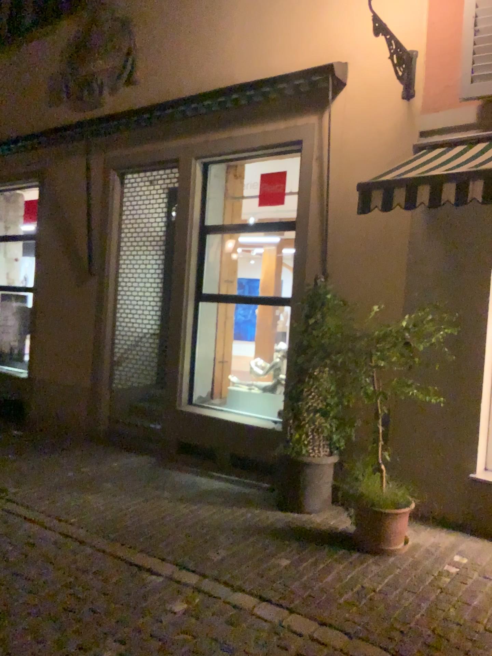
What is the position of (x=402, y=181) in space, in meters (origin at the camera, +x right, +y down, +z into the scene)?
(1.09, -0.96, 3.83)

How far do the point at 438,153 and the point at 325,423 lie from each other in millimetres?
2238

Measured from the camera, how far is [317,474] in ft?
13.9

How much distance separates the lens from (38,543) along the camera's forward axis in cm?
416

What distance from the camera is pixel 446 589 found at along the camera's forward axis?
359cm

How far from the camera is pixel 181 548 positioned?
13.5ft

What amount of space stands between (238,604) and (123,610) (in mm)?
692

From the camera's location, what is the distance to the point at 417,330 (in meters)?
3.93

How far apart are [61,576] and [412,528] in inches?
113

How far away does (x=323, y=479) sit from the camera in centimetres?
424

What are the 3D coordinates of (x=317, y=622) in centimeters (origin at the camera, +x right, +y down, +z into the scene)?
(42, 176, 322)

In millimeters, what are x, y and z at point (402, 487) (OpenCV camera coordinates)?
(1230, 1299, 4320)

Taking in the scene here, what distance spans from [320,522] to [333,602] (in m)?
0.91

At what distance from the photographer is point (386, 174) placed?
4.04 m

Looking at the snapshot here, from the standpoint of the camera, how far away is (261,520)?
4590mm

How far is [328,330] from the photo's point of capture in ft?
14.5
